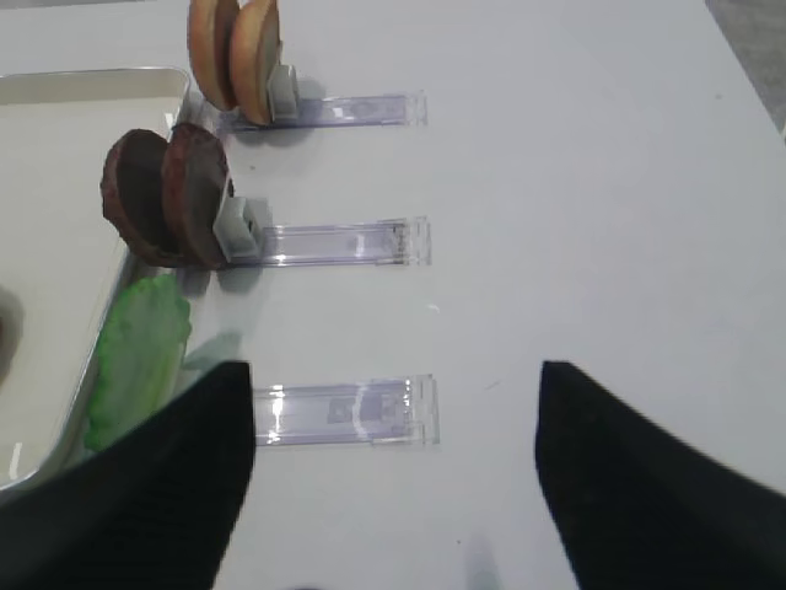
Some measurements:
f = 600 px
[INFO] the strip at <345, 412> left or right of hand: left
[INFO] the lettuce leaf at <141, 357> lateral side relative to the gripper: left
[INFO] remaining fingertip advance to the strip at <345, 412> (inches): 7.3
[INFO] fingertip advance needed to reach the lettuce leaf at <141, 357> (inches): 6.0
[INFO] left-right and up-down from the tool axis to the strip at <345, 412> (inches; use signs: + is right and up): (-1.1, -5.2)
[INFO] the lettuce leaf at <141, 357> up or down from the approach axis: down
